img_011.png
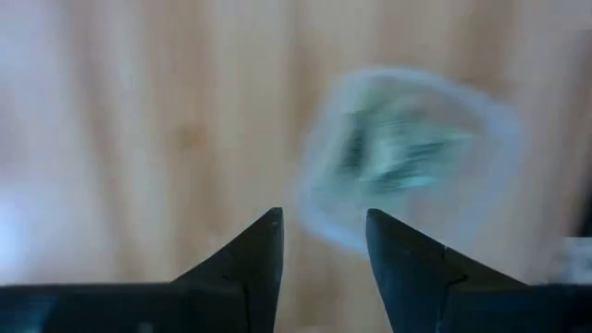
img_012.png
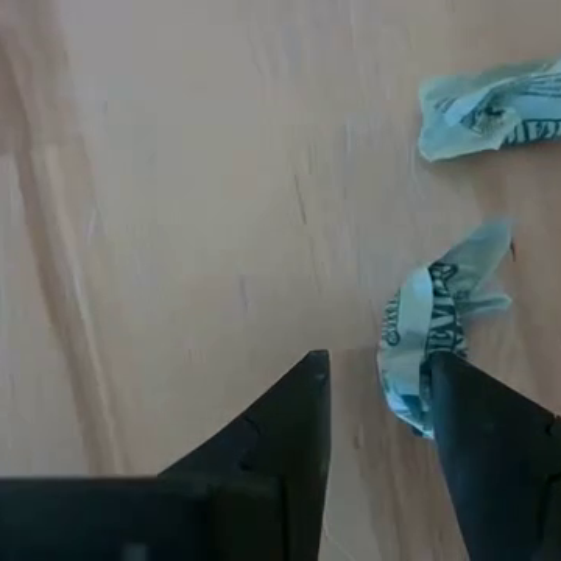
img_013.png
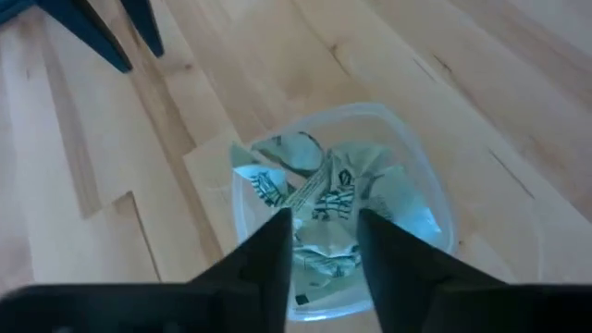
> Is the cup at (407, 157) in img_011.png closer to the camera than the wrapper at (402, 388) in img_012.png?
No.
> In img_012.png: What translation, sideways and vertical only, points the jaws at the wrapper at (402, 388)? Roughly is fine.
Right: 4 mm, down: 3 mm.
